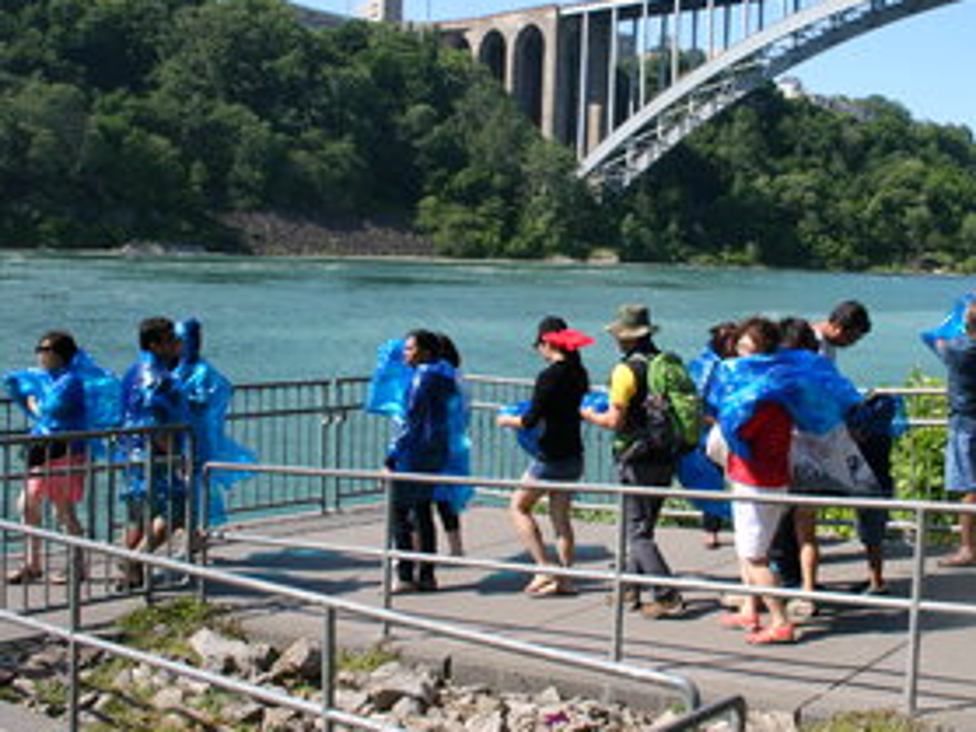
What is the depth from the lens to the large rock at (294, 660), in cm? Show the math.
Opposite edges: (269, 668), (321, 668)
Actual size across the line of sight ≈ 20.9 cm
Size in pixels = 321 - 269 = 52 px
Focal length ≈ 1420 px
Distance = focal length * actual size / size in pixels = 1420 * 20.9 / 52 = 570.7 cm
